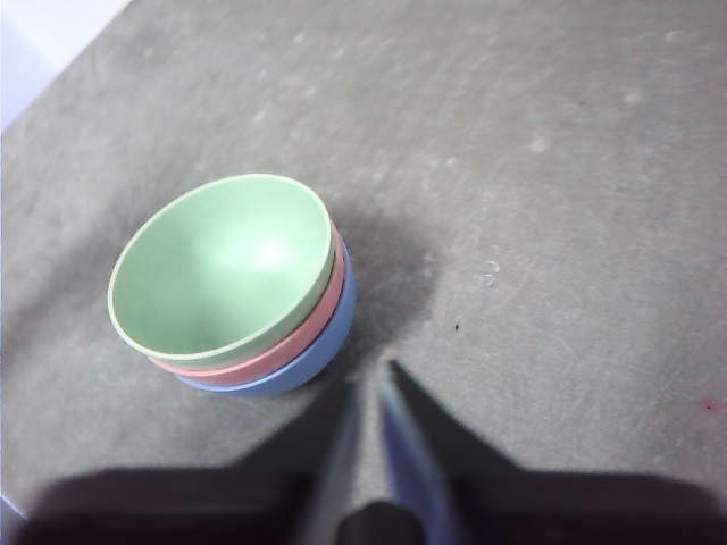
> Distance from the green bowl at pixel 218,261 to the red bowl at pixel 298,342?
132 mm.
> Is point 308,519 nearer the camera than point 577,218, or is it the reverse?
Point 308,519.
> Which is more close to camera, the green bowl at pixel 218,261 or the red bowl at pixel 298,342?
The red bowl.
